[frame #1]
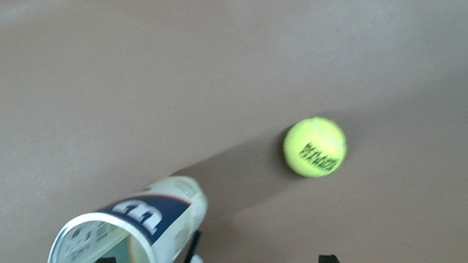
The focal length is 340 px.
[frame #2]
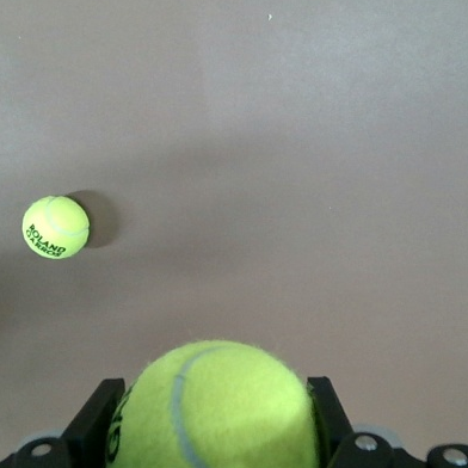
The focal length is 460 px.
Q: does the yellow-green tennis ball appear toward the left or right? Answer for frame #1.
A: Right.
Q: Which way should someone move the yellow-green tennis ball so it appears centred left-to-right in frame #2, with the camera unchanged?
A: Right.
